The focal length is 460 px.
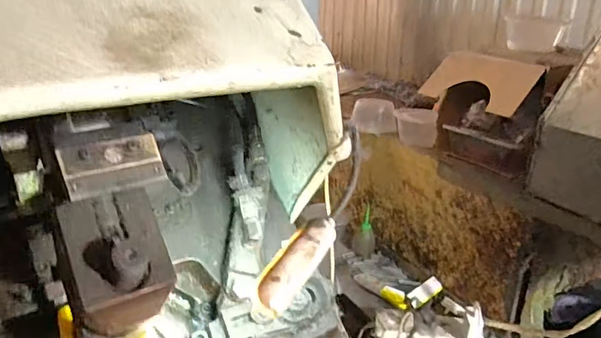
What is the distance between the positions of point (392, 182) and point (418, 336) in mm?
421

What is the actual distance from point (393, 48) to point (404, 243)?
1266 mm

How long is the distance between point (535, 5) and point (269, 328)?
1545mm

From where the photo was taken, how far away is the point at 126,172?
0.262 metres

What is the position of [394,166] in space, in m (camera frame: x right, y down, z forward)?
(0.259, -0.007, 1.266)

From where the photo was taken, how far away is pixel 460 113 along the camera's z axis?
1119 millimetres

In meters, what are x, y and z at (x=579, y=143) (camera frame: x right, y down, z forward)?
(0.497, -0.045, 0.822)

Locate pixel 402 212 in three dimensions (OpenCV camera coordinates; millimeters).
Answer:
(284, 121, 1282)

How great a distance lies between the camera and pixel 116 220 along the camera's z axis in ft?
0.816

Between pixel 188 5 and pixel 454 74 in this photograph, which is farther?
pixel 454 74

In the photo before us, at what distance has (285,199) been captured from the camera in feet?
2.044

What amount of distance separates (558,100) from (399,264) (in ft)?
2.139

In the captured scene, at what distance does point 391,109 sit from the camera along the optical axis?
4.327 ft

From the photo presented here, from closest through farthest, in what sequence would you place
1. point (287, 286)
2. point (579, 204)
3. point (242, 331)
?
point (287, 286) < point (242, 331) < point (579, 204)

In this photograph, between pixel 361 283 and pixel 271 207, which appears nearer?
pixel 271 207

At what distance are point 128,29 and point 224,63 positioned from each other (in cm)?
6.0

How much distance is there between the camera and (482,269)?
3.491 feet

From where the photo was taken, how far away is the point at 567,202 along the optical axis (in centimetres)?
86.1

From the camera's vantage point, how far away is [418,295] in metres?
1.172

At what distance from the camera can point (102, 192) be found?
0.824 feet

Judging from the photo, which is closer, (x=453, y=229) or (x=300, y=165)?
(x=300, y=165)

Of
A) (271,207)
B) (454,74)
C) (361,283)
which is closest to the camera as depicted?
(271,207)

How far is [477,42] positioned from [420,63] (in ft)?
1.239
